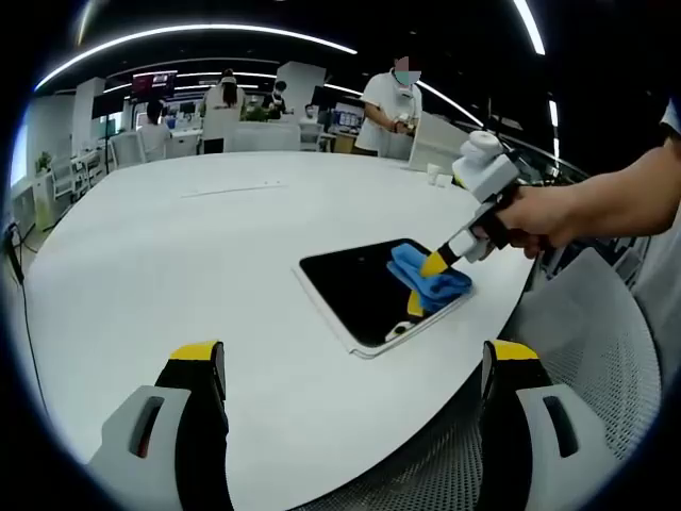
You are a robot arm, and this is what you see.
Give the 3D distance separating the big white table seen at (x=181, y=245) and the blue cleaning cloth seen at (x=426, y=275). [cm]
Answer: 37.3 cm
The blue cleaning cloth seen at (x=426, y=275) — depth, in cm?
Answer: 28.9 cm
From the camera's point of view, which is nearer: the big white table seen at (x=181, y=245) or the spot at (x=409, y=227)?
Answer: the big white table seen at (x=181, y=245)
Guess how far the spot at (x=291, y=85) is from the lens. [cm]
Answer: 399.4 cm
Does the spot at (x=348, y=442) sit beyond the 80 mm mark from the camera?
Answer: yes
